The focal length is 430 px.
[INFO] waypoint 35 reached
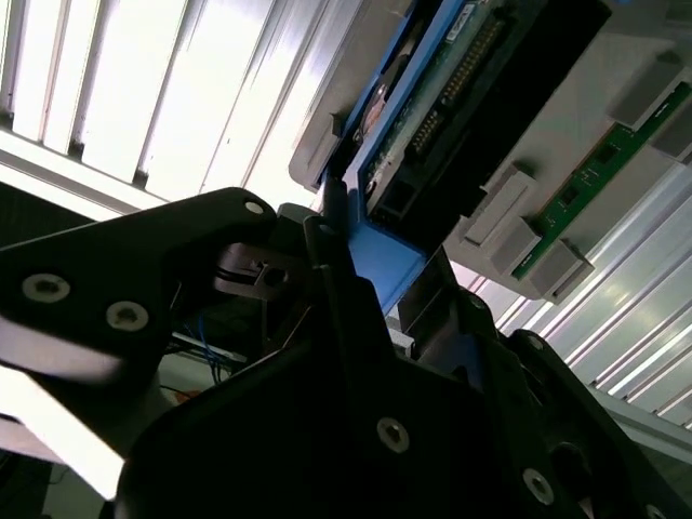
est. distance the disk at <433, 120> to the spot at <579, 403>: 3.0 in
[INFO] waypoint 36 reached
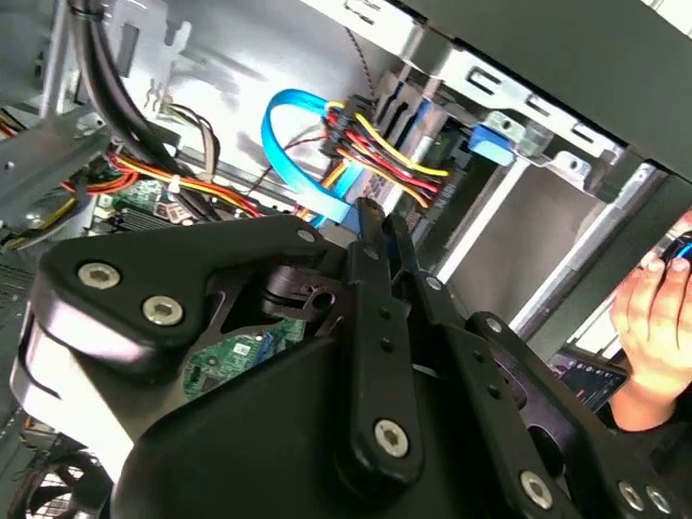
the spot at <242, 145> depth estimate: 12.4 in
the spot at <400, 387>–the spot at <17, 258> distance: 13.1 in
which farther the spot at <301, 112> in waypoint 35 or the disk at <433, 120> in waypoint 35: the spot at <301, 112> in waypoint 35
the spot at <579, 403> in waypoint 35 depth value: 3.9 in
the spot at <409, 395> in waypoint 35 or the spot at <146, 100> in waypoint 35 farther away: the spot at <146, 100> in waypoint 35
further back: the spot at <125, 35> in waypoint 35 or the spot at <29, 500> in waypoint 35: the spot at <29, 500> in waypoint 35
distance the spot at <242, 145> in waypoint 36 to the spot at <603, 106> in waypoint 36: 9.4 in
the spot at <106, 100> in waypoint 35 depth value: 9.6 in
